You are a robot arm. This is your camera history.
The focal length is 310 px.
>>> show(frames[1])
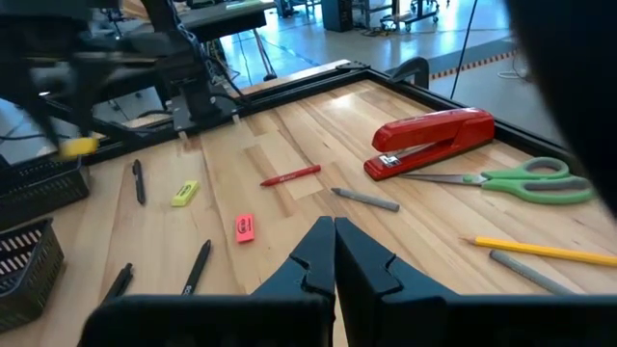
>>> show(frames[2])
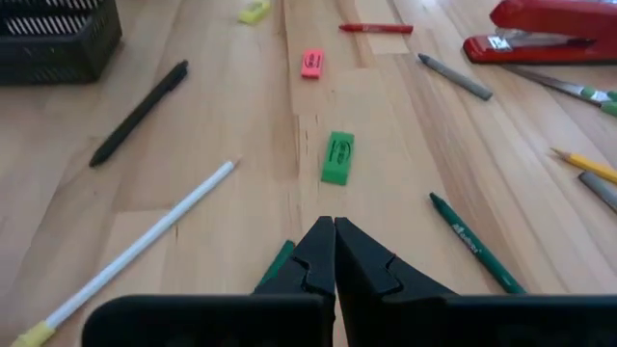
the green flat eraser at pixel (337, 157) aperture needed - 0.020 metres
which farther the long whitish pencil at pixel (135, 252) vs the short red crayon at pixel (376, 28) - the short red crayon
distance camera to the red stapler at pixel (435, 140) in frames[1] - 0.399 metres
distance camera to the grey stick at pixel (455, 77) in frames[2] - 0.313 metres
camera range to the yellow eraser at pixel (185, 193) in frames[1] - 0.443 metres
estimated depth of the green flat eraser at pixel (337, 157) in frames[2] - 0.248 metres
